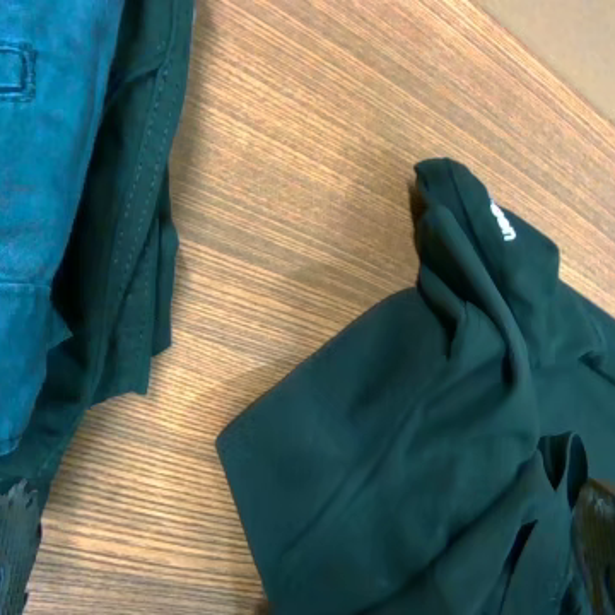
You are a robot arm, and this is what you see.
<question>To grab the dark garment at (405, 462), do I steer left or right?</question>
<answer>Right</answer>
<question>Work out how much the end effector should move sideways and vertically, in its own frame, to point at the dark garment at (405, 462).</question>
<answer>4.7 cm right, 11.2 cm down</answer>
